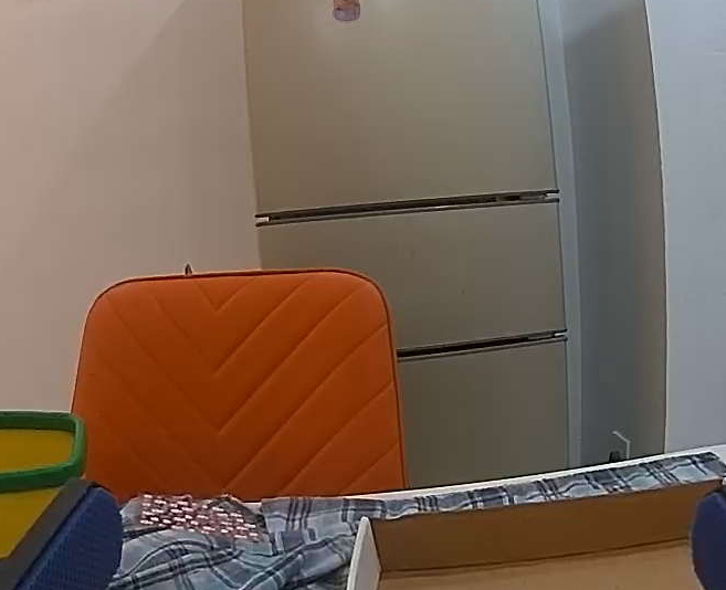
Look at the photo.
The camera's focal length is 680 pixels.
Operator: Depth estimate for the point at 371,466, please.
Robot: The distance from the camera to the point at 371,466 is 59.1 cm.
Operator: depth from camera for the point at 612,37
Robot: The depth of the point at 612,37 is 135.8 cm.
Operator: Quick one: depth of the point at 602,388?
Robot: The point at 602,388 sits 159.3 cm from the camera.
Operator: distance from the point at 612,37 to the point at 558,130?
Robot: Measured in 3D, the distance from the point at 612,37 to the point at 558,130 is 33.8 cm.
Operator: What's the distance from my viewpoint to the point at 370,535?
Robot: Seen from the camera, the point at 370,535 lies at a depth of 39.8 cm.
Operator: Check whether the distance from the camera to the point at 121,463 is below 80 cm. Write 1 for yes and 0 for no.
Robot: 1
